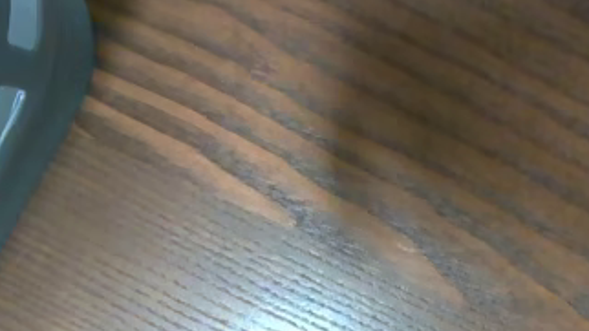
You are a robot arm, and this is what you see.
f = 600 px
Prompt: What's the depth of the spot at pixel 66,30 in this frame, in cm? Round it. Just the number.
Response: 19

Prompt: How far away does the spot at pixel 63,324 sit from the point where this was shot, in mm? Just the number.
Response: 215

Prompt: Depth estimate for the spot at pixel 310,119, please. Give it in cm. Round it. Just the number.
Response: 20

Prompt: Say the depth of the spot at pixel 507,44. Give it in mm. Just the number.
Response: 182

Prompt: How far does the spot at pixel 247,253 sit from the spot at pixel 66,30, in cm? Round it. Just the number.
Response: 9

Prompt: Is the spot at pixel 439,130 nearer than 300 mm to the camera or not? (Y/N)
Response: Y

